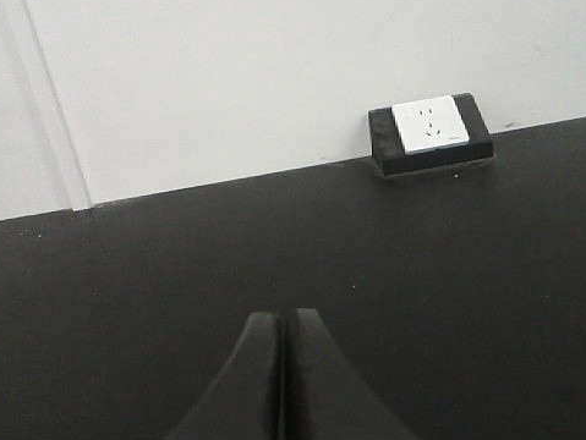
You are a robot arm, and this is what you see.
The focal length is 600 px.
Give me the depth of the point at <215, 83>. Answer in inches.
Approx. 32.4 inches.
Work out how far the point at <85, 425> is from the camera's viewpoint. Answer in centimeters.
Approx. 44.7 centimeters.
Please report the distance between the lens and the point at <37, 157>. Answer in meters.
Approx. 0.842 meters.
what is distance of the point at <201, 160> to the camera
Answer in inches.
Approx. 34.1 inches.
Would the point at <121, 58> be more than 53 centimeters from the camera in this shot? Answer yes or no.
Yes.
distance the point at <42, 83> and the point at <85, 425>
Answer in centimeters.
Approx. 51.7 centimeters.
